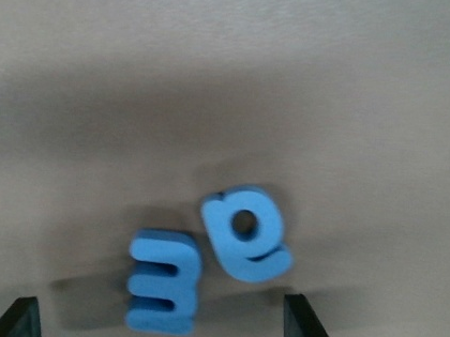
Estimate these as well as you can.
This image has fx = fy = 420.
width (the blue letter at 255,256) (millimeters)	23
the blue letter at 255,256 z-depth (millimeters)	134
